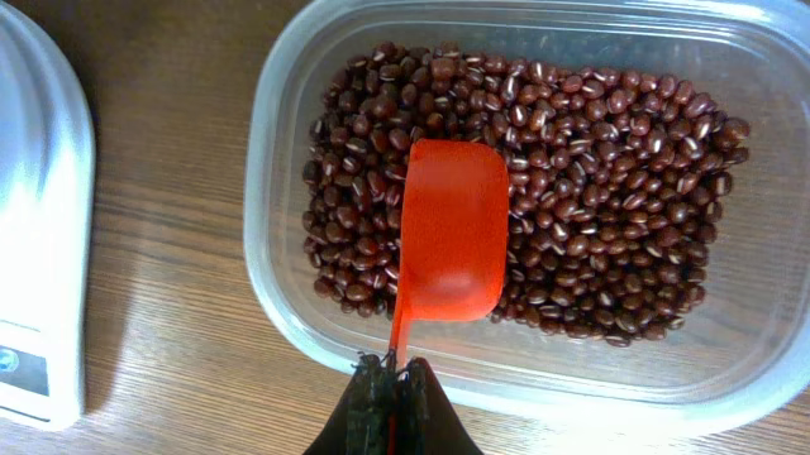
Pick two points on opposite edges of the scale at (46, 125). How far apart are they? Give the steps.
True span: about 20.5 cm
Opposite edges: (47, 37), (47, 429)
Apparent span = 429 - 37 = 392 px
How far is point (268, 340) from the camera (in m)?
0.210
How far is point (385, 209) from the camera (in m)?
0.135
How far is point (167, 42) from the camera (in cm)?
21.0
